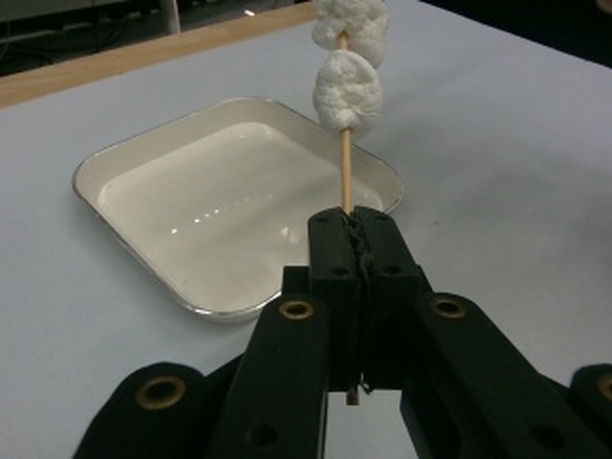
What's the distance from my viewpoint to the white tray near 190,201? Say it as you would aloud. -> Twenty-five centimetres
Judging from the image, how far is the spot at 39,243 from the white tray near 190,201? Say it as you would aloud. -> Eight centimetres
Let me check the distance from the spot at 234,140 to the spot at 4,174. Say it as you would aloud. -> Fifteen centimetres
